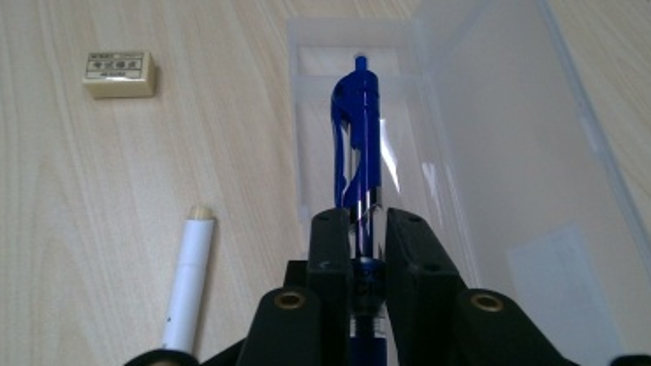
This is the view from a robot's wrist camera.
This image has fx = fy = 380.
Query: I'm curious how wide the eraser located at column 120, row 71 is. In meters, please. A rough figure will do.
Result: A gripper closing on the eraser located at column 120, row 71 needs an opening of about 0.02m.
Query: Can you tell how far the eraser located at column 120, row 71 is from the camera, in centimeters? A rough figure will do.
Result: Measured from the camera, the eraser located at column 120, row 71 is 20cm away.
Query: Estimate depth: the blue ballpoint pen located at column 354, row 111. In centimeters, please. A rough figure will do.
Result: Looking through the camera, the blue ballpoint pen located at column 354, row 111 is about 11cm away.
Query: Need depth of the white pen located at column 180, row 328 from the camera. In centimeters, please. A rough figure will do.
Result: The white pen located at column 180, row 328 is at a depth of 16cm.
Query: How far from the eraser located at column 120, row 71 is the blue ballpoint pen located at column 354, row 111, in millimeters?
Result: Measured in 3D, the distance from the blue ballpoint pen located at column 354, row 111 to the eraser located at column 120, row 71 is 151mm.
